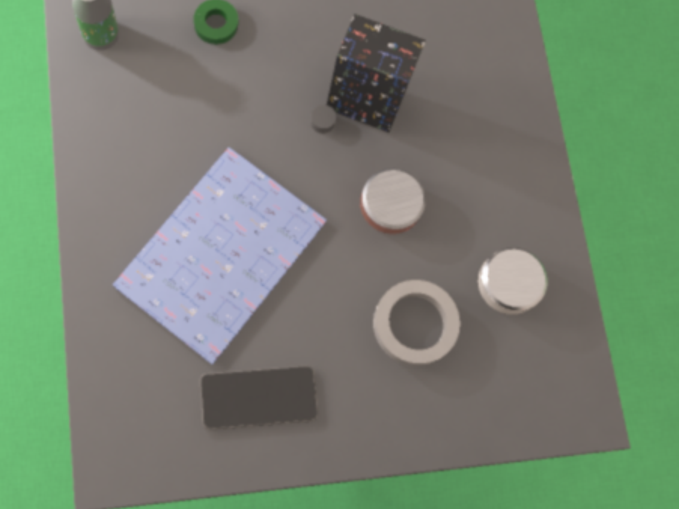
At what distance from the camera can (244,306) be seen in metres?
1.351

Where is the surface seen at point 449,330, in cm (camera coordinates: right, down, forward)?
(14.2, 9.9, 135.6)

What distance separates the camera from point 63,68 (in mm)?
1421

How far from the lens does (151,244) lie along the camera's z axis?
53.54 inches

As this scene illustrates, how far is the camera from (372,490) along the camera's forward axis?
204.2cm

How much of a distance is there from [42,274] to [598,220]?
117.6 cm

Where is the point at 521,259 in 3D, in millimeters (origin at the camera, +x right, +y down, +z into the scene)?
(239, 6, 1378)

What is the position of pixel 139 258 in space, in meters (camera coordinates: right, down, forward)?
(-0.267, 0.005, 1.354)

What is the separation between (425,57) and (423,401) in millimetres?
489

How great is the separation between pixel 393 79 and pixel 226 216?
29.4cm

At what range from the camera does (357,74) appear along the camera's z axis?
1.304 metres

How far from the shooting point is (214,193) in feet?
4.547

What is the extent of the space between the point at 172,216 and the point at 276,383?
264 mm

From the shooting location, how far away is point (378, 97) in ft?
4.409

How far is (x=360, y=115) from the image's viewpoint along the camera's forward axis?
1419 mm

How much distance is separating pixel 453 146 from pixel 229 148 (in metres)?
0.314

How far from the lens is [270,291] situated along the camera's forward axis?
136.9cm

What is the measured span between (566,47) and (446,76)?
0.945 m
